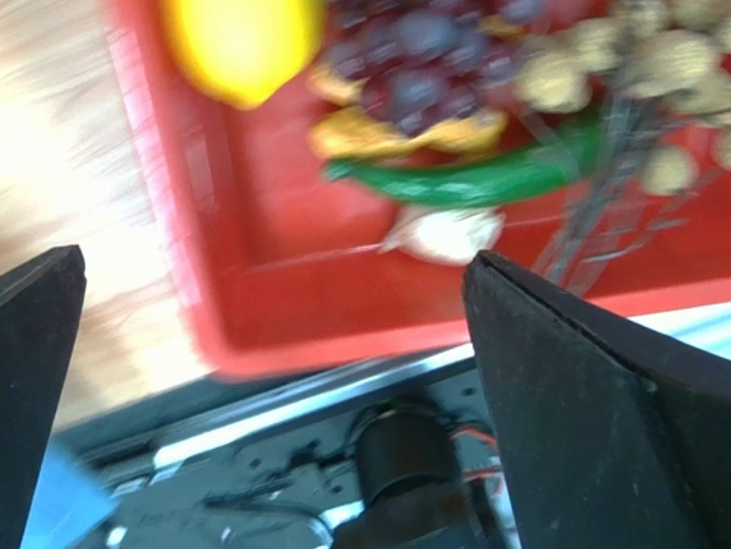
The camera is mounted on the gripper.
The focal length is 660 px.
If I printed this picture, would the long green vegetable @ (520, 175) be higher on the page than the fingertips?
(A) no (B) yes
B
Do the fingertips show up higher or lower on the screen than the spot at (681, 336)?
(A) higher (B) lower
A
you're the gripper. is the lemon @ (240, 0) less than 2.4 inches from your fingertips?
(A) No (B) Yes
A
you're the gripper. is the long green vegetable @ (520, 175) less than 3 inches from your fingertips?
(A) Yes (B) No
B
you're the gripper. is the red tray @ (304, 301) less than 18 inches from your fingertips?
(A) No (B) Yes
B
